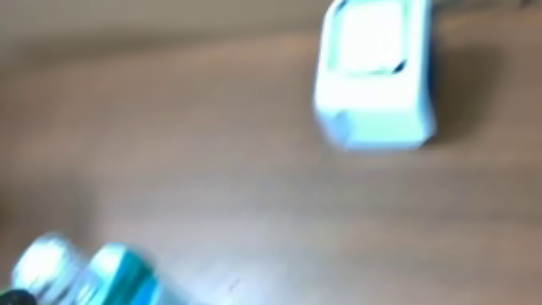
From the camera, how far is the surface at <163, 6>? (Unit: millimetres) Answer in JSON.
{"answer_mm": 749}
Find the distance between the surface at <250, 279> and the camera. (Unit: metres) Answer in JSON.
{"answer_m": 0.505}
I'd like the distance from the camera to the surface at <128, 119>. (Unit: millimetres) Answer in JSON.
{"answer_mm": 735}
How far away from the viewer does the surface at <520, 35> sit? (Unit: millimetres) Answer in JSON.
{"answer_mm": 530}
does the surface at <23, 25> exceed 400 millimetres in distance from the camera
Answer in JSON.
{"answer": true}
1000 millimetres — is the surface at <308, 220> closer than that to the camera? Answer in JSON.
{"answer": true}
